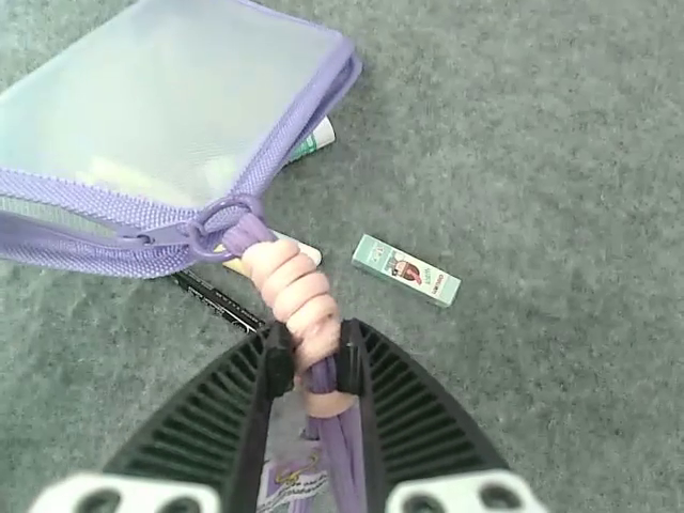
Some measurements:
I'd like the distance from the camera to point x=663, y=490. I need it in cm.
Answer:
25.6 centimetres
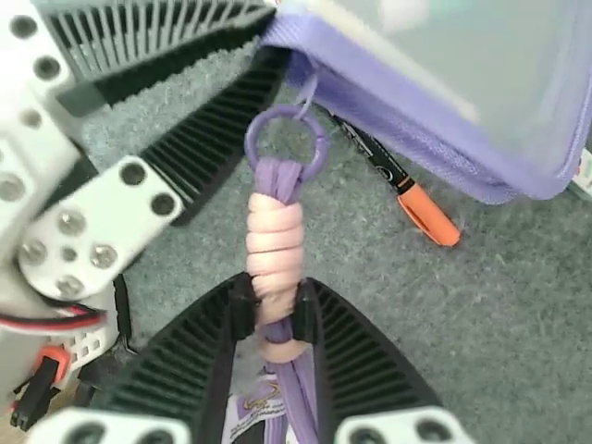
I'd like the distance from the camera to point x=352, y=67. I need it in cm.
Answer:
12.3 centimetres
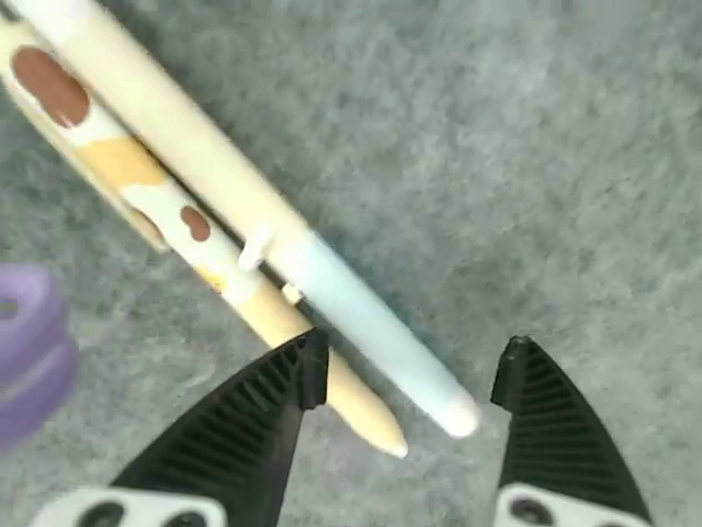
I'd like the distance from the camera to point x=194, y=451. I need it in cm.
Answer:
8.5 centimetres
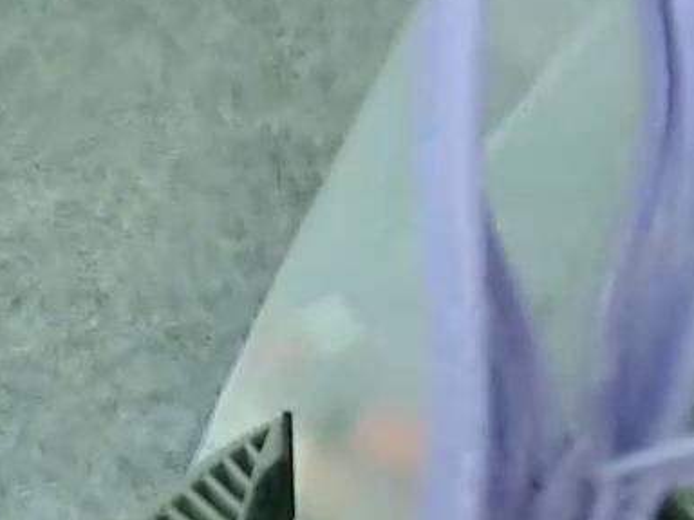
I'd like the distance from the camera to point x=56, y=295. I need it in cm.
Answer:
30.0 centimetres
